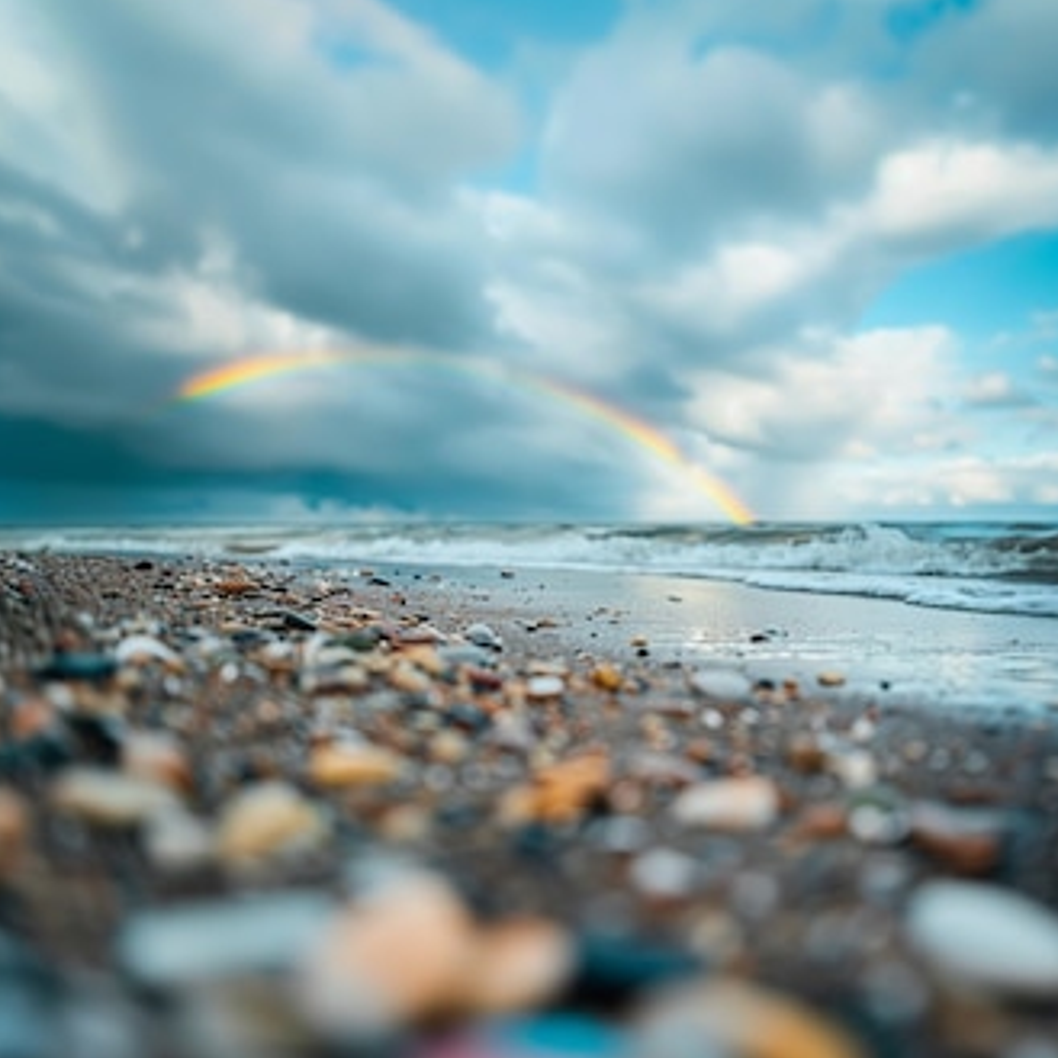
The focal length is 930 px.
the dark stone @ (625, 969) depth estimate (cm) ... 13.9
